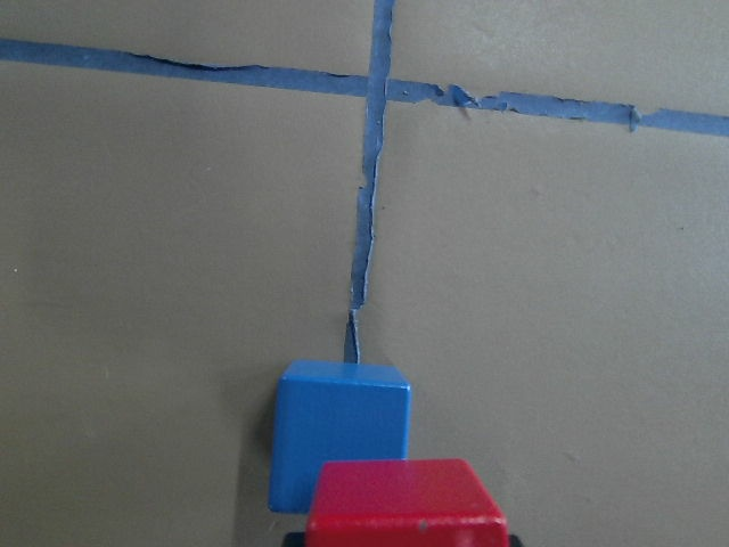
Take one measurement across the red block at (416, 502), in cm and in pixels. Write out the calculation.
True size ~ 4.8 cm
Endpoints: (313, 502), (494, 502)
Size in the image = 494 - 313 = 181 px
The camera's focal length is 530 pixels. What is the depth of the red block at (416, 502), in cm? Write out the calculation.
Depth = focal length * true size / size in the image = 530 * 4.8 / 181 = 14.1 cm
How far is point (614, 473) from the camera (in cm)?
25.3
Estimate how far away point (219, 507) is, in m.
0.240
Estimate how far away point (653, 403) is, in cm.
25.5
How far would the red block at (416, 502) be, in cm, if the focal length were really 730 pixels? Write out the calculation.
Depth = focal length * true size / size in the image = 730 * 4.8 / 181 = 19.4 cm
